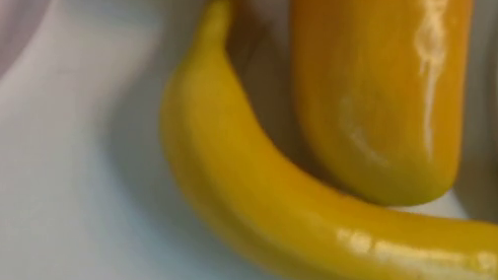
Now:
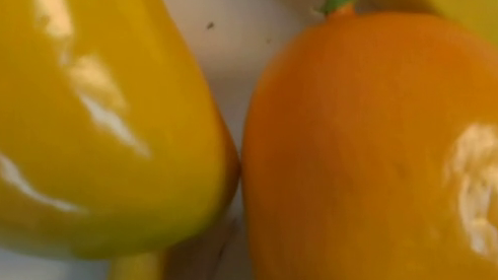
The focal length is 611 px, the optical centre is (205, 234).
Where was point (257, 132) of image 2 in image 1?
out of view
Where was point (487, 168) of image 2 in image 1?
out of view
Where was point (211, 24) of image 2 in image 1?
out of view
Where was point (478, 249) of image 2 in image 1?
out of view
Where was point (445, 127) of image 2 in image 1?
out of view
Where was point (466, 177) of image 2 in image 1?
out of view
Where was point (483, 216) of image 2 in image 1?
out of view
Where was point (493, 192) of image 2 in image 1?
out of view
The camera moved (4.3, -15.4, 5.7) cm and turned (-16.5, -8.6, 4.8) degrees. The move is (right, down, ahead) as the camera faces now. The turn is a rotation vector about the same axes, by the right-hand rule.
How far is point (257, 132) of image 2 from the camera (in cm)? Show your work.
Same point in image 1: out of view, so can't triangulate
Depth by eye ≈ 11.3 cm
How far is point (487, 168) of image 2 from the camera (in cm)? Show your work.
Same point in image 1: out of view, so can't triangulate
Depth by eye ≈ 9.6 cm
